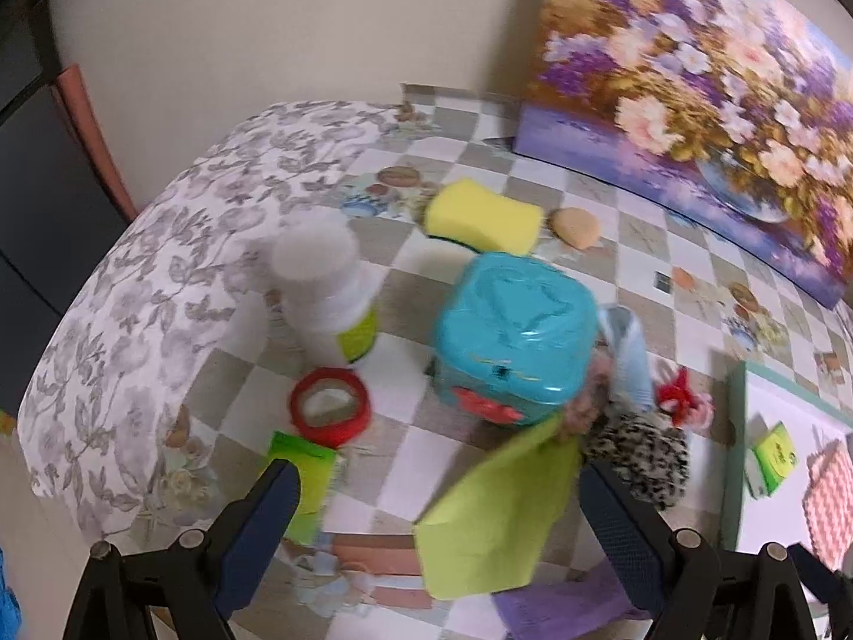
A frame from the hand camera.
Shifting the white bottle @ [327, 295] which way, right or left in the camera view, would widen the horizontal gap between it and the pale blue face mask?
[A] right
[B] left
[B]
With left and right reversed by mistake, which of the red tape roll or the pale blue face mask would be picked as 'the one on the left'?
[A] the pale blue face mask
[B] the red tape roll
[A]
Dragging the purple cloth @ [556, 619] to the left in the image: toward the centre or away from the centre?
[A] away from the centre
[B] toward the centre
[B]
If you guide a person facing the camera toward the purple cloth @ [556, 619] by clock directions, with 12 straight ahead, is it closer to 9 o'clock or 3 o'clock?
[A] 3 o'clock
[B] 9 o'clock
[B]
